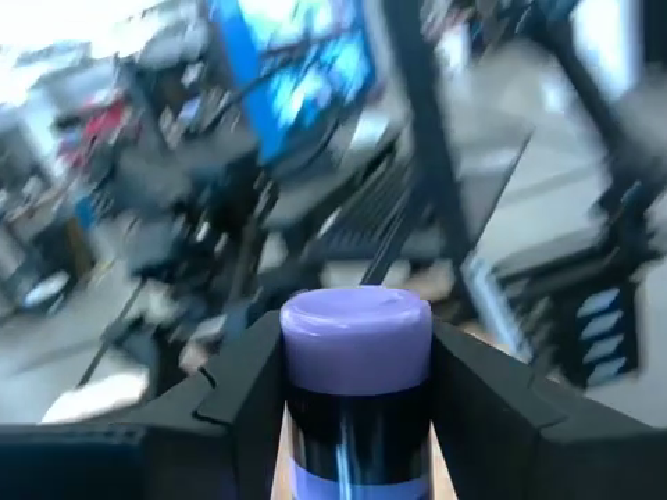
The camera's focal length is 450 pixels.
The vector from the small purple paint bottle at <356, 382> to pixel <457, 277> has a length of 22 inches.
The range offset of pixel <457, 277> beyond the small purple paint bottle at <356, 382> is 21 inches.
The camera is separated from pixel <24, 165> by 152 inches.
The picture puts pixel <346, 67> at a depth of 41 inches.
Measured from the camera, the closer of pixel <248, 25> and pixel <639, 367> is pixel <639, 367>.
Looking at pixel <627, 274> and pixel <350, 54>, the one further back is pixel <350, 54>.
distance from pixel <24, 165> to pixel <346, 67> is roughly 157 inches
